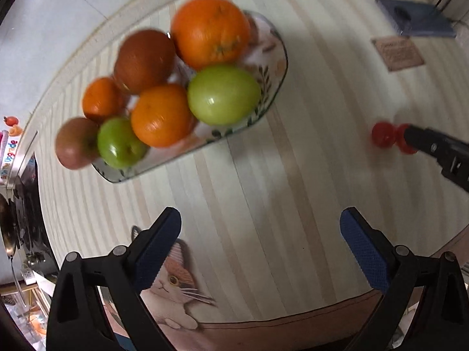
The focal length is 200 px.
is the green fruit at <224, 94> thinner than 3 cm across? Nope.
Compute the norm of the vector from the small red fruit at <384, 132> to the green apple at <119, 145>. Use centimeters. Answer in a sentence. A straight line from the small red fruit at <384, 132> to the green apple at <119, 145> would be 25.2 cm long.
